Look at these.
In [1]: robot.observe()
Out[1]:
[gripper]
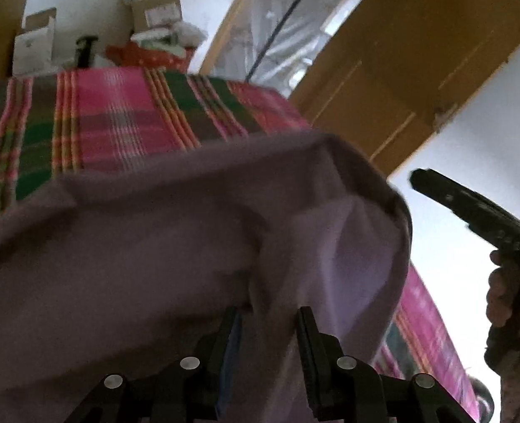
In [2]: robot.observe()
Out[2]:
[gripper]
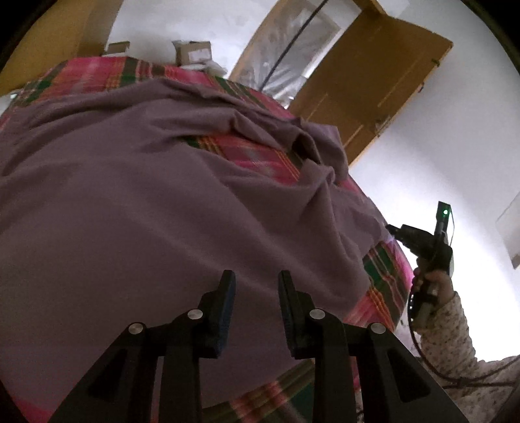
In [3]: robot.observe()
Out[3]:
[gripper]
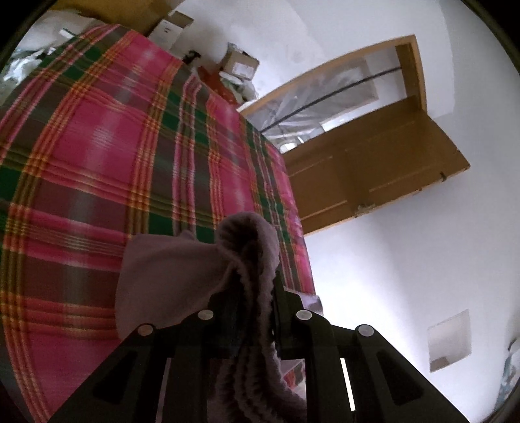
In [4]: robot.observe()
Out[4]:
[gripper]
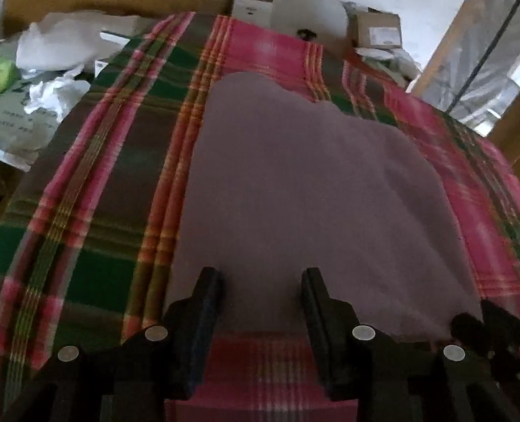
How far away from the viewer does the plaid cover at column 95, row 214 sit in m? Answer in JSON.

{"answer_m": 0.169}

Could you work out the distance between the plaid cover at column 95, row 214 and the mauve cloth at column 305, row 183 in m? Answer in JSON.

{"answer_m": 0.131}

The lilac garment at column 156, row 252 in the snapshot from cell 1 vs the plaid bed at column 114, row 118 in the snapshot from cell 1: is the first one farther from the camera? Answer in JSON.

{"answer": false}

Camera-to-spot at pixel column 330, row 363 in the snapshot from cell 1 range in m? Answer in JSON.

{"answer_m": 0.074}

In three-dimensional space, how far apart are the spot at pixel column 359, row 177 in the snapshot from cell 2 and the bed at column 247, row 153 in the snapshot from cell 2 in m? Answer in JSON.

{"answer_m": 1.501}

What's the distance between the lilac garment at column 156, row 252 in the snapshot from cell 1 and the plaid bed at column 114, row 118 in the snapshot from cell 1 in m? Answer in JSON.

{"answer_m": 0.180}

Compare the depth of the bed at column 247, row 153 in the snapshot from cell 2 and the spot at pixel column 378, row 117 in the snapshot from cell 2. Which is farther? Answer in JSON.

{"answer": "spot at pixel column 378, row 117 in the snapshot from cell 2"}

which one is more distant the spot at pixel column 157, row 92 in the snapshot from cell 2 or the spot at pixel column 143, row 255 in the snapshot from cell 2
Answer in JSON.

{"answer": "spot at pixel column 157, row 92 in the snapshot from cell 2"}

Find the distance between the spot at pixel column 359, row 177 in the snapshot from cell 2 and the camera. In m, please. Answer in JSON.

{"answer_m": 1.472}

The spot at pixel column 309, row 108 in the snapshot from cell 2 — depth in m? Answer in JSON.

{"answer_m": 1.592}

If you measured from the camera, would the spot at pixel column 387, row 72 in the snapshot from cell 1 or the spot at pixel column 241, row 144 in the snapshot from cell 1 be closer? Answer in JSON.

{"answer": "spot at pixel column 241, row 144 in the snapshot from cell 1"}

